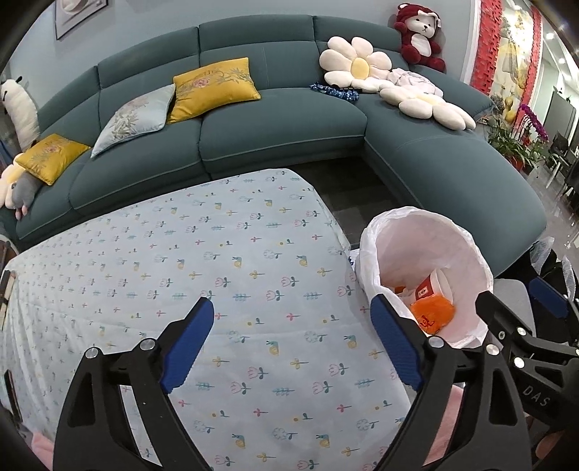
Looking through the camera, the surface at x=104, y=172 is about 66 cm away.
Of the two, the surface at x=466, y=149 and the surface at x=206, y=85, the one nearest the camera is the surface at x=466, y=149.
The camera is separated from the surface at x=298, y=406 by 20 cm.
